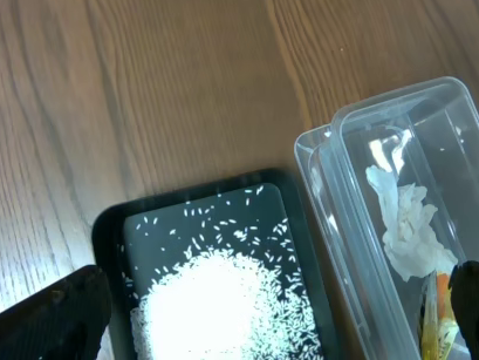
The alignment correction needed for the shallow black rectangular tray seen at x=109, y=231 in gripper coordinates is 0.160 m left and 0.157 m down.
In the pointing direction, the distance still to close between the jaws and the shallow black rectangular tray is 0.219 m.
